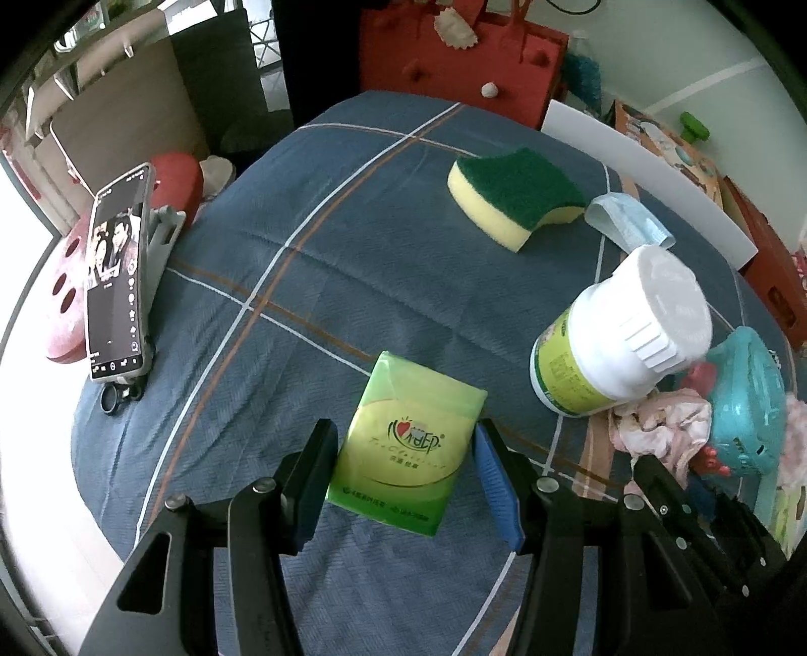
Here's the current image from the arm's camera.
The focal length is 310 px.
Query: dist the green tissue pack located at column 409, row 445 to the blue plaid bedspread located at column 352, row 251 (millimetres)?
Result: roughly 130 millimetres
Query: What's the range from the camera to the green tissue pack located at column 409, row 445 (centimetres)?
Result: roughly 10.9 centimetres
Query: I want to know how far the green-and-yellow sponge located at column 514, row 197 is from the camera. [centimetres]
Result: roughly 17.7 centimetres
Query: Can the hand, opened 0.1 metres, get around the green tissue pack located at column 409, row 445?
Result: yes
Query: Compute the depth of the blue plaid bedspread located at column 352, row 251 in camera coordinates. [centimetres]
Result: roughly 18.9 centimetres
